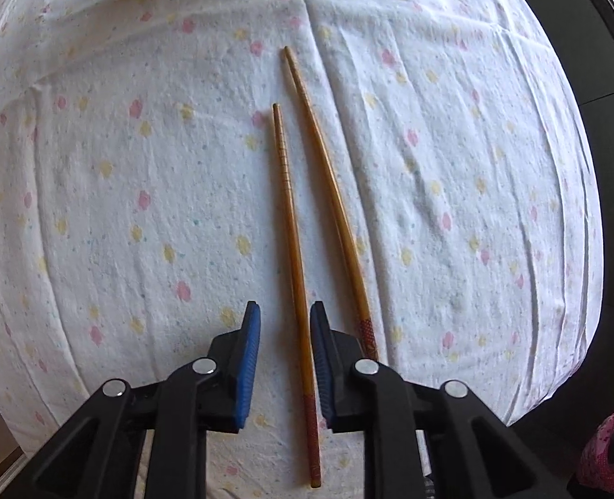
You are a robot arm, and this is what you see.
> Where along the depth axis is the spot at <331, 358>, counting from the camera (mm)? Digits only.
85
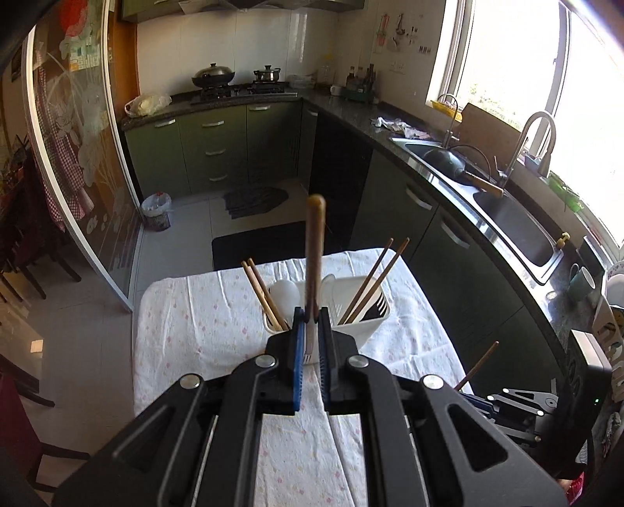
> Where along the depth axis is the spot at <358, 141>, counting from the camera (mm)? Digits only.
1001
